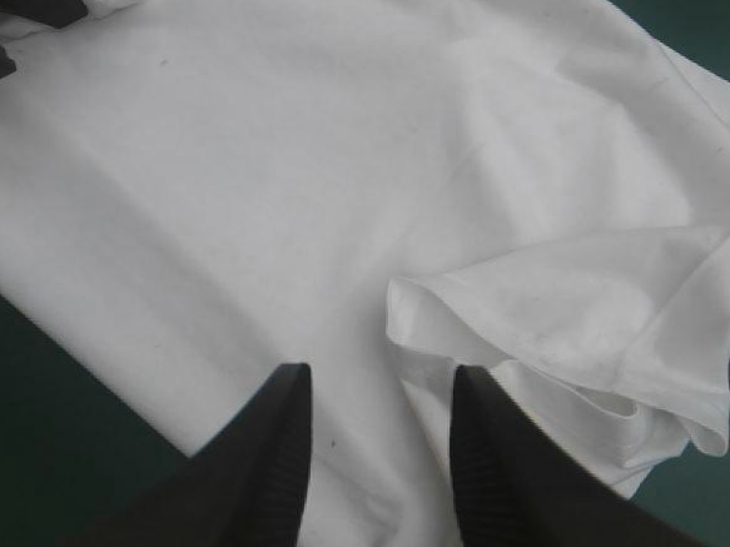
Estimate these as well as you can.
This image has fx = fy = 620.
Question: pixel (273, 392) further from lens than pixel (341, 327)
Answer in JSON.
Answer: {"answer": false}

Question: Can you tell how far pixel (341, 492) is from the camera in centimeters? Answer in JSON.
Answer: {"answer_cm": 29.5}

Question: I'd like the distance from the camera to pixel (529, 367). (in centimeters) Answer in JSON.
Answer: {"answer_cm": 29.8}

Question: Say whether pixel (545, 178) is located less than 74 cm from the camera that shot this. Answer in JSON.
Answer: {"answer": true}

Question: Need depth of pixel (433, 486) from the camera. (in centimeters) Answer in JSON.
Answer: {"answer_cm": 29.6}

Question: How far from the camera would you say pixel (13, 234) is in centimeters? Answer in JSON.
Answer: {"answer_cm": 32.9}

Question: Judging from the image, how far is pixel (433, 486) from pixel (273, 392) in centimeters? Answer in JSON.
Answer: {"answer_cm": 21.2}

